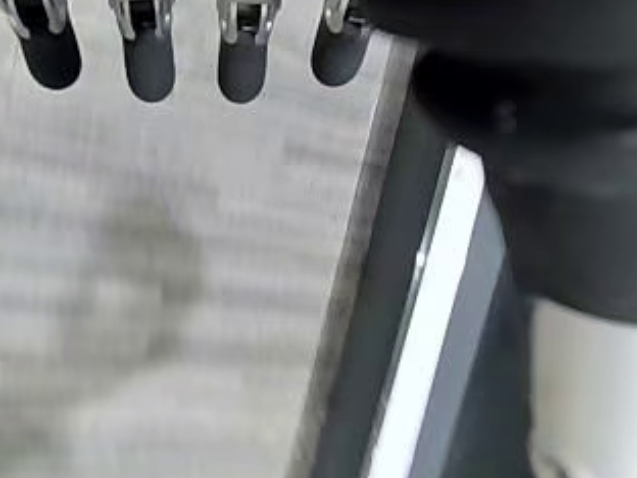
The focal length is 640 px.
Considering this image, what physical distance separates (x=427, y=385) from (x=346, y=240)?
18.9cm

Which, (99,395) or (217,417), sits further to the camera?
(217,417)

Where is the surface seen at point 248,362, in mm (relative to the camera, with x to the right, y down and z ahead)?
(-83, 141, 726)

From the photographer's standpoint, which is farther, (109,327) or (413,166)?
(413,166)

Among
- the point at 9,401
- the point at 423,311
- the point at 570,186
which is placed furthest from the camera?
the point at 423,311

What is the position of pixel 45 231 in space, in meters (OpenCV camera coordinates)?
(-0.255, -0.007, 0.567)

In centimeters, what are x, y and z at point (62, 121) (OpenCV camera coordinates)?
(-23.4, -10.8, 55.6)

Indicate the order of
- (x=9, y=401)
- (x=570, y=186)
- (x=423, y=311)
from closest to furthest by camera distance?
(x=570, y=186) → (x=9, y=401) → (x=423, y=311)

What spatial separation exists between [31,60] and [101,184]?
18.33 inches

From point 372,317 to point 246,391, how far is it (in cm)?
16.9

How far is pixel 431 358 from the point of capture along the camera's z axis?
67.9 cm

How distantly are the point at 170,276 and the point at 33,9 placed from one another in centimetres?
53.4

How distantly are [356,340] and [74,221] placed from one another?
0.359 metres

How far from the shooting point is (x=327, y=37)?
0.146m

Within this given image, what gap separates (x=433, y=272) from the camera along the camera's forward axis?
0.661 meters

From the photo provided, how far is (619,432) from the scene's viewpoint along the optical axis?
0.214 feet

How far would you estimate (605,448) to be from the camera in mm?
67

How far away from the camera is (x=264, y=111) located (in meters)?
0.666

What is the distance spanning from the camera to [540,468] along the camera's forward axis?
0.076 meters

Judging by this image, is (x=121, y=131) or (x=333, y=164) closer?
(x=121, y=131)

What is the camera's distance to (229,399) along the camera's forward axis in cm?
72.5

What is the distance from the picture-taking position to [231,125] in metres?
0.648

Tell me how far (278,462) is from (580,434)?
30.13 inches
